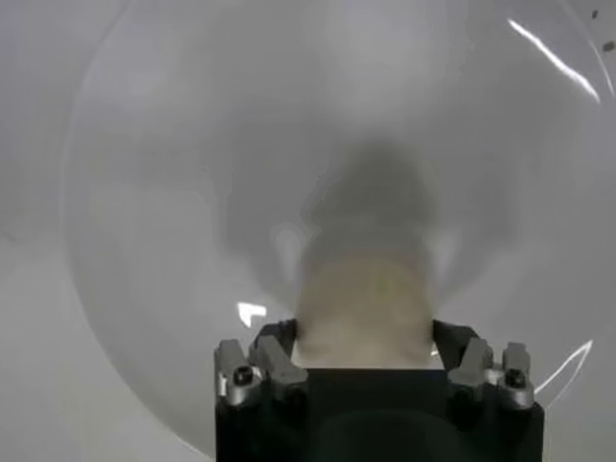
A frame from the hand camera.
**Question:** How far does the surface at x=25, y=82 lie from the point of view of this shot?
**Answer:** 0.251 metres

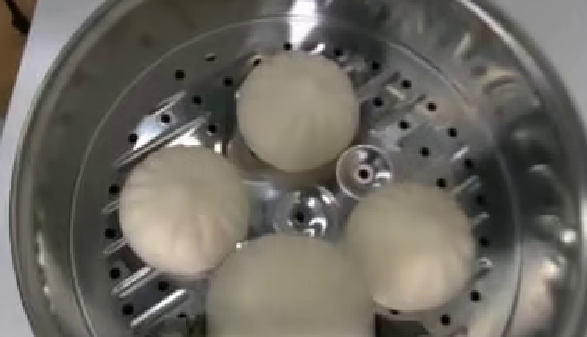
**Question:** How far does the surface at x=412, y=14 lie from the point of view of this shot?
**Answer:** 0.332 metres

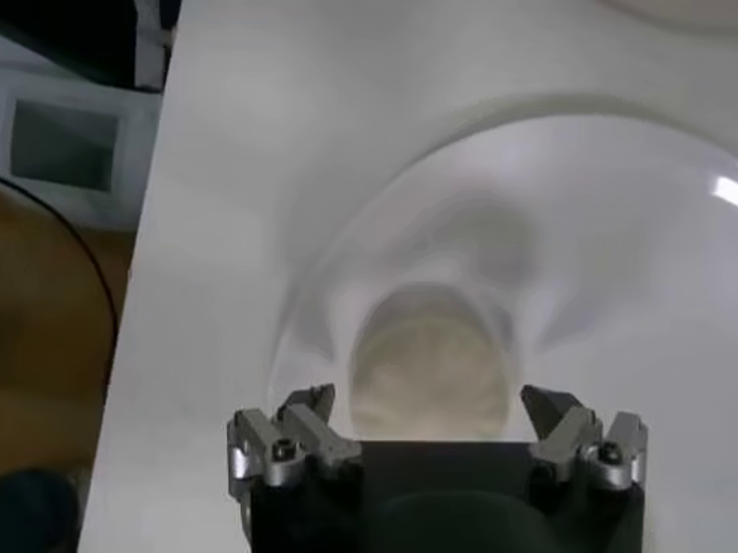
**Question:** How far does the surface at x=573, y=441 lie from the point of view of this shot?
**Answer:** 0.156 metres

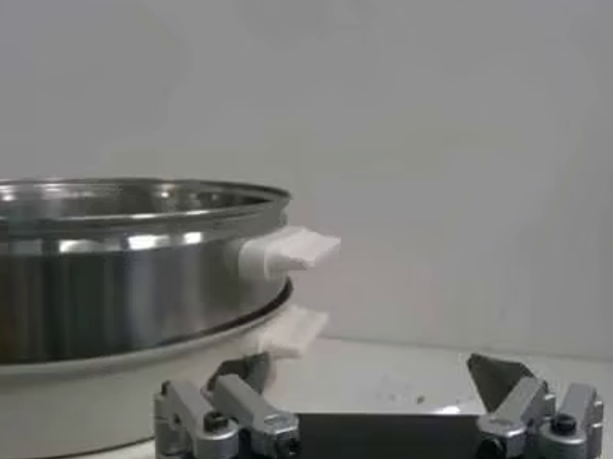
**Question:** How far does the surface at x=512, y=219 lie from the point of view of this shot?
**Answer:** 0.640 metres

